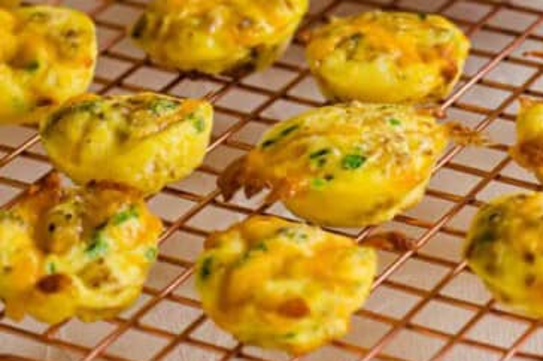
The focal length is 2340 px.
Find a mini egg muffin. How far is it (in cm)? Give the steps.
Pixel: (343, 163)
Endpoints: (218, 181), (445, 145)
Apparent size = √((445 − 218)² + (181 − 145)²) = 230 px
True size ≈ 5.5 cm
Distance = focal length × true size ÷ apparent size = 2340 × 5.5 ÷ 230 = 56.0 cm
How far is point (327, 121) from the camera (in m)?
0.57
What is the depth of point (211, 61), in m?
0.62
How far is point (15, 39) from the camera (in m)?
0.60
